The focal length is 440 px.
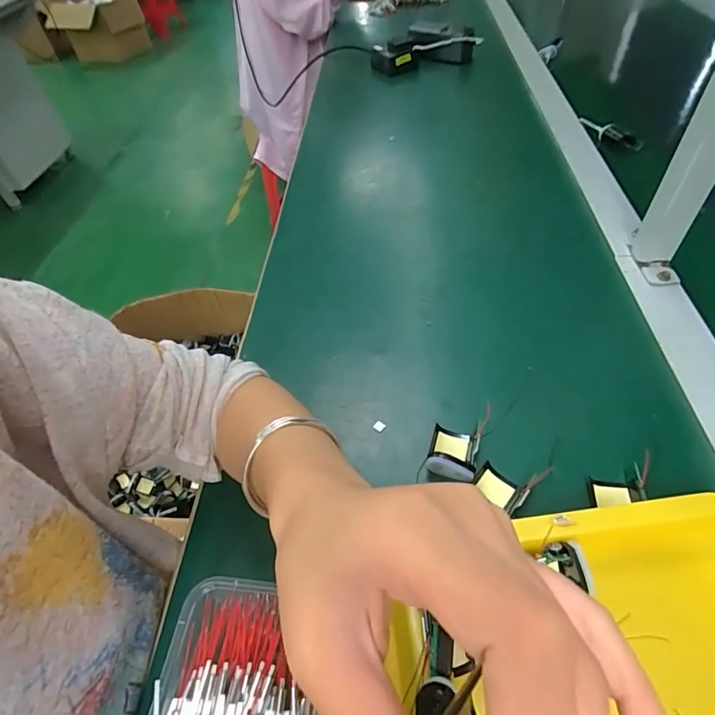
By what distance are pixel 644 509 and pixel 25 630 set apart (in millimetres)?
347

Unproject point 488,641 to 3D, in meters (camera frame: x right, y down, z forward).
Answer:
(0.022, 0.049, 0.075)

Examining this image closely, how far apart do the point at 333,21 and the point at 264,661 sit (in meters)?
1.33

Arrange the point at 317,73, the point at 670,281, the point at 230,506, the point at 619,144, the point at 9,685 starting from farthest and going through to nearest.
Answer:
1. the point at 317,73
2. the point at 619,144
3. the point at 670,281
4. the point at 230,506
5. the point at 9,685

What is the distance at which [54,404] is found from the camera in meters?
0.21

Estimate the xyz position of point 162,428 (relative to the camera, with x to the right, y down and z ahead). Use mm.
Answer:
(-117, 42, 260)

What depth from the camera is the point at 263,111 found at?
121.0 centimetres

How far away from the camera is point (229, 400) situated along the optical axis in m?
0.28

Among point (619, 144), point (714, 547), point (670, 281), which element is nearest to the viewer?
point (714, 547)

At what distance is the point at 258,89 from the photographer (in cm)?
115.8

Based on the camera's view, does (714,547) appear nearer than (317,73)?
Yes

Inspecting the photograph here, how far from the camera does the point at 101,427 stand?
231 millimetres

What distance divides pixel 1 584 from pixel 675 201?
56.9 centimetres

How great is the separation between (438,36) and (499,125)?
333mm

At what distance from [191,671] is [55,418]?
0.503 feet

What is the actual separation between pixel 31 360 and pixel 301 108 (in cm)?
111.1

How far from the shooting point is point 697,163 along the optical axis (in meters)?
0.39

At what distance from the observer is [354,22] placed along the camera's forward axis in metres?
1.07

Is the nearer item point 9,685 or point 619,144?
point 9,685

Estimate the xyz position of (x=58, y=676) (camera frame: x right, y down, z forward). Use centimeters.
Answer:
(-13.9, 14.8, 20.2)

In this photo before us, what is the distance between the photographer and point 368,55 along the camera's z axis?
876mm

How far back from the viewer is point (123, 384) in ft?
0.79

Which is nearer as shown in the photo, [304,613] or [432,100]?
[304,613]
